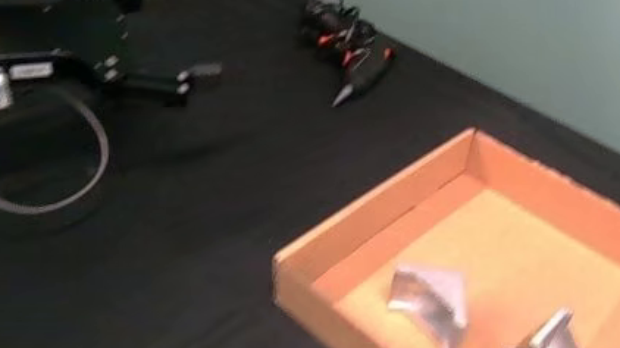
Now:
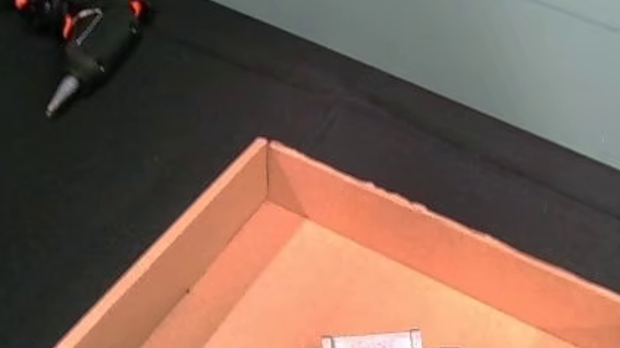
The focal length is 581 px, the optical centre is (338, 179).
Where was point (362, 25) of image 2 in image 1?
[529, 100]
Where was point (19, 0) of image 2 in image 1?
[322, 39]
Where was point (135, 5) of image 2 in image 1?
[387, 51]
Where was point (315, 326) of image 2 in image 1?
[488, 241]
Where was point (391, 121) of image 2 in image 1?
[550, 145]
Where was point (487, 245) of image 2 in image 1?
[608, 208]
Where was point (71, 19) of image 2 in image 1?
[350, 54]
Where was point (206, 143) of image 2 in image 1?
[426, 137]
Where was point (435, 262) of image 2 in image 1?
[570, 220]
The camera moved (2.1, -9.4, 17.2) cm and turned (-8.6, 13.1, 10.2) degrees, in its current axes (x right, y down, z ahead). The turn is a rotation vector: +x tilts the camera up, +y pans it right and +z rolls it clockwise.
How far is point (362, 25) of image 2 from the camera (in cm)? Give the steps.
In image 1: (529, 100)
Lens distortion: small
Without the rotation = (529, 100) rotated by (8.6, -13.1, -10.2) degrees = (370, -7)
Disparity in y = -7 - 25 = -32 px
Pixels from centre = -7 - 179 = -186 px
Depth = (focal length · move down - pixels from centre · move ahead) / disparity = (581 · (-9.4) - (-186) · 17.2) / (-32) = (-5461.4 - (-3199.2)) / (-32) = -2262.2 / (-32) = 70.7 cm
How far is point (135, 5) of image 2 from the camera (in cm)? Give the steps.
In image 1: (387, 51)
Lens distortion: small
Without the rotation = (387, 51) rotated by (8.6, -13.1, -10.2) degrees = (220, -41)
Disparity in x = 220 - 135 = 85 px
Pixels from centre = 220 - 338 = -118 px
Depth = (focal length · move right - pixels from centre · move ahead) / disparity = (581 · 2.1 - (-118) · 17.2) / 85 = (1220.1 - (-2029.6)) / 85 = 3249.7 / 85 = 38.2 cm
